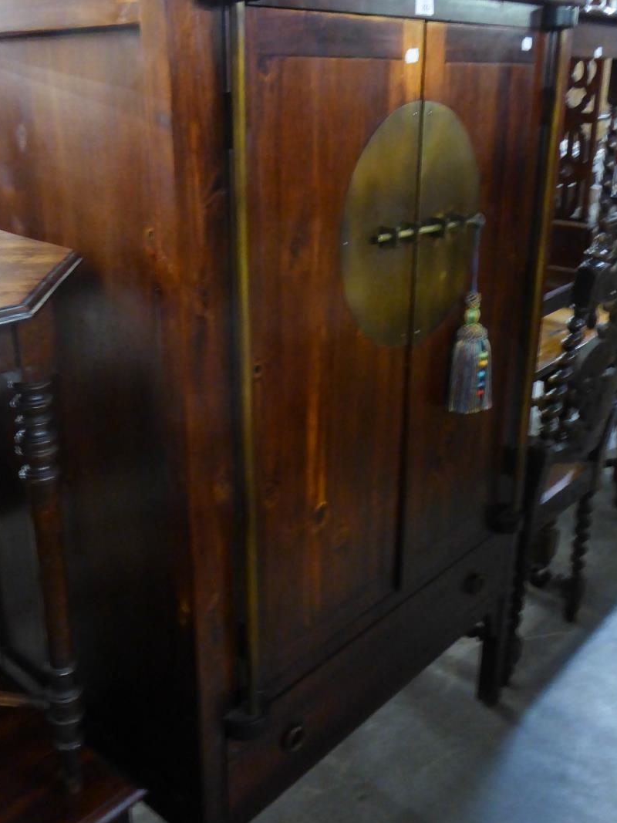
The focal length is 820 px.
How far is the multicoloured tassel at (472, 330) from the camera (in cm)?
142.9
